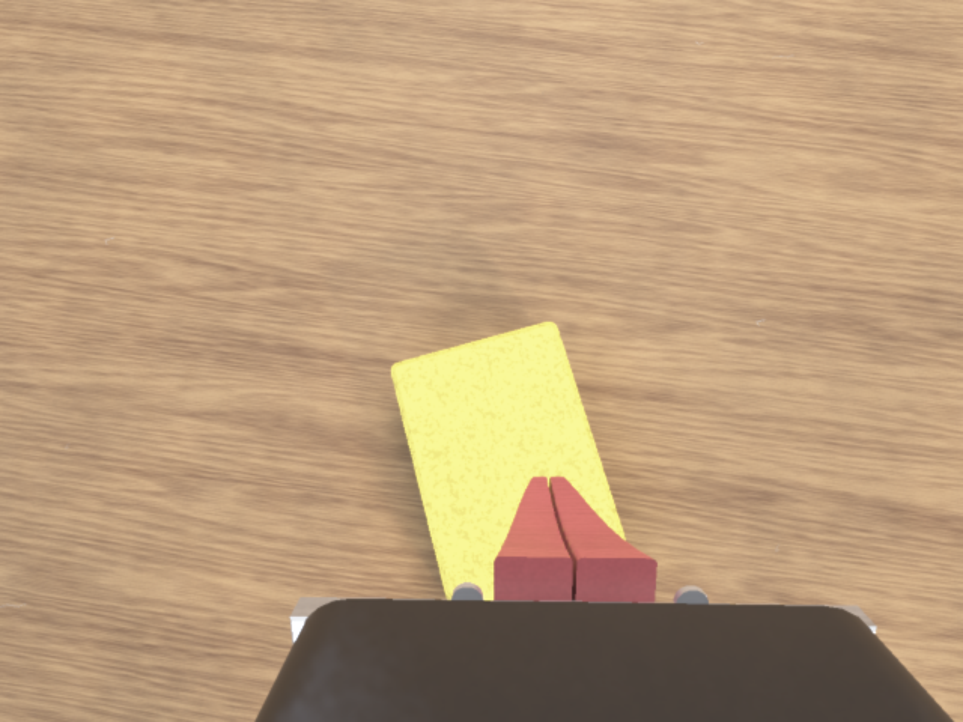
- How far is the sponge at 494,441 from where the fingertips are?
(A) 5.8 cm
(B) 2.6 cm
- (A) 5.8 cm
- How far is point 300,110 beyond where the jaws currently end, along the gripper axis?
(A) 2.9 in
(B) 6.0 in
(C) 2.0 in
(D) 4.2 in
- (B) 6.0 in
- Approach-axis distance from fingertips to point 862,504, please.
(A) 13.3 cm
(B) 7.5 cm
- (B) 7.5 cm
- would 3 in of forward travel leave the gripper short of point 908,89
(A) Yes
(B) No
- (A) Yes
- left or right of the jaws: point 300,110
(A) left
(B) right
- (A) left
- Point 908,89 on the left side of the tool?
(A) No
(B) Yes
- (A) No
